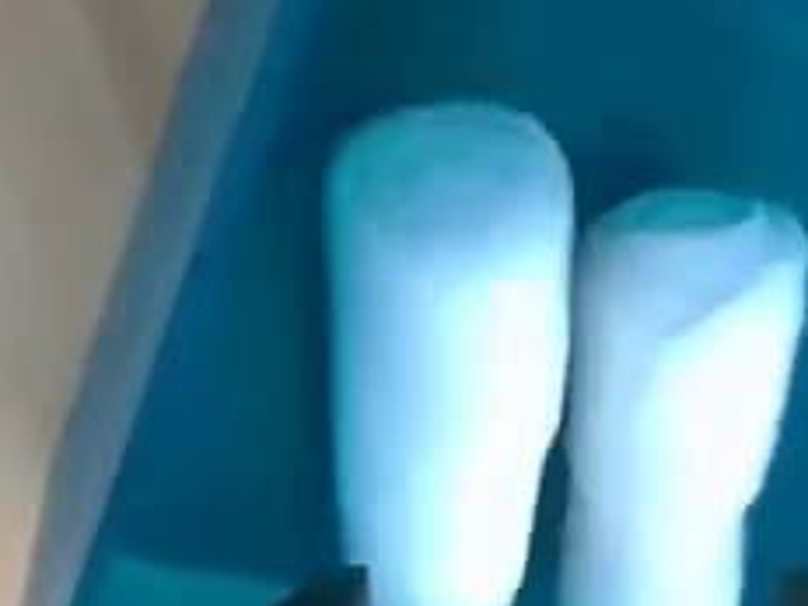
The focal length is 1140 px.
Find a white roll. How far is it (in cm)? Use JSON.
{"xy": [445, 176], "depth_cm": 11.6}
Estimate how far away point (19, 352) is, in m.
0.154
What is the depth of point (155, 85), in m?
0.141
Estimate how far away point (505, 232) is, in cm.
11.6
